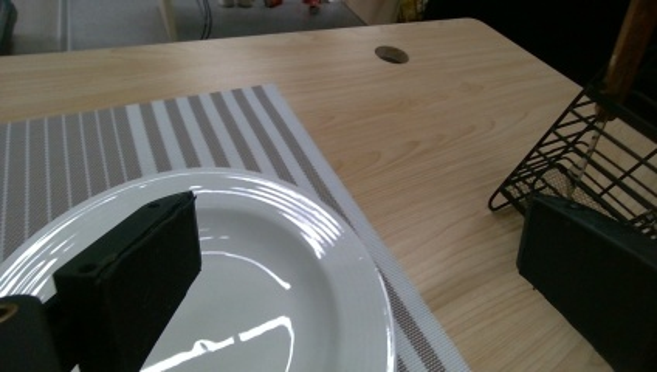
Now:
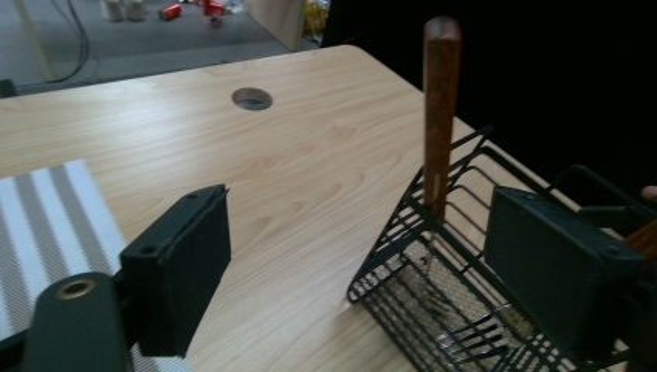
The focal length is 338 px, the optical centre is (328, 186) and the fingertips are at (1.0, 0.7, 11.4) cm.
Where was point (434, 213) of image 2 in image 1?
[620, 100]
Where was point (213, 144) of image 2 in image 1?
[365, 85]
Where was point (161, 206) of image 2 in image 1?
[334, 122]
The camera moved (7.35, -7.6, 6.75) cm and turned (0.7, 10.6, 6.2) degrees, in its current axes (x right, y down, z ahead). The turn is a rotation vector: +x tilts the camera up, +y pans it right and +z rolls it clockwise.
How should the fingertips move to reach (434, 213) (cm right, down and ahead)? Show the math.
In image 1: (620, 100)
Lens distortion: small
Without the rotation = (620, 100) rotated by (-0.7, -10.6, -6.2) degrees = (515, 91)
Parallax in y = 91 - 213 = -122 px
Pixels from centre = 91 - 186 = -95 px
Depth = (focal length · move down - pixels from centre · move ahead) / parallax = (338 · (-7.6) - (-95) · 6.75) / (-122) = (-2568.8 - (-641.25)) / (-122) = -1927.55 / (-122) = 15.8 cm
Right of the camera = (x - centre x) · depth / focal length = (434 - 328) · 15.8 / 338 = 5.0 cm
Down from the camera = (y - centre y) · depth / focal length = (213 - 186) · 15.8 / 338 = 1.3 cm
Offset = (right, down, depth) - fingertips = (5.0, 1.3, 15.8) - (1.0, 0.7, 11.4) = (4.0, 0.6, 4.4) cm
Between the fingers? no
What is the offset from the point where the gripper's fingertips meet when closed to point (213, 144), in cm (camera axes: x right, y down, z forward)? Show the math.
In image 1: (365, 85)
Lens distortion: small
Without the rotation = (365, 85) rotated by (-0.7, -10.6, -6.2) degrees = (291, 89)
Parallax in x = 291 - 213 = 78 px
Pixels from centre = 291 - 328 = -37 px
Depth = (focal length · move right - pixels from centre · move ahead) / parallax = (338 · 7.35 - (-37) · 6.75) / 78 = (2484.3 - (-249.75)) / 78 = 2734.05 / 78 = 35.1 cm
Right of the camera = (x - centre x) · depth / focal length = (213 - 328) · 35.1 / 338 = -11.9 cm
Down from the camera = (y - centre y) · depth / focal length = (144 - 186) · 35.1 / 338 = -4.4 cm
Offset = (right, down, depth) - fingertips = (-11.9, -4.4, 35.1) - (1.0, 0.7, 11.4) = (-12.9, -5.1, 23.7) cm
Between the fingers? no
